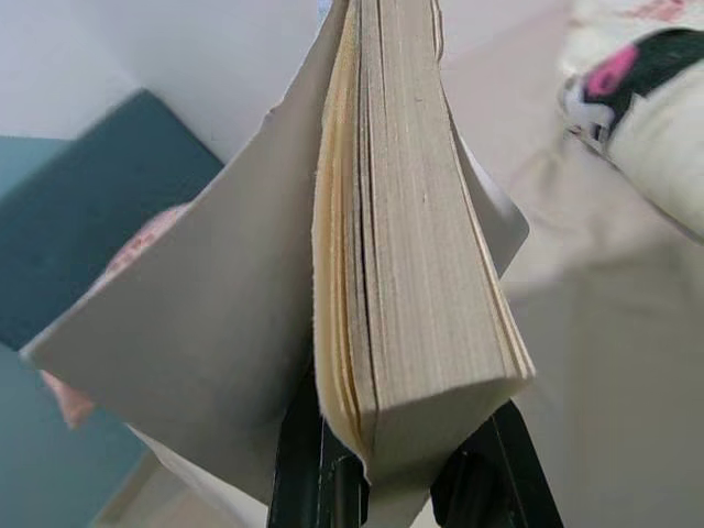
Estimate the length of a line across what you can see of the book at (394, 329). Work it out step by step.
Physical size ≈ 5.7 cm
Edges: (220, 173), (489, 414)
Size in the image = √((489 - 220)² + (414 - 173)²) = 361 px
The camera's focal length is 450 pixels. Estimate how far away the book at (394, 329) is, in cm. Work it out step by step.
Distance from the camera = focal length × physical size / size in the image = 450 × 5.7 / 361 = 7.1 cm
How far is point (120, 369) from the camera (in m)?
0.068
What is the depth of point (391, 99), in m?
0.081
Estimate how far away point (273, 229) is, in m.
0.082
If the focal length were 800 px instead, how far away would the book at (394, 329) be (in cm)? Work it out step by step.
Distance from the camera = focal length × physical size / size in the image = 800 × 5.7 / 361 = 12.6 cm
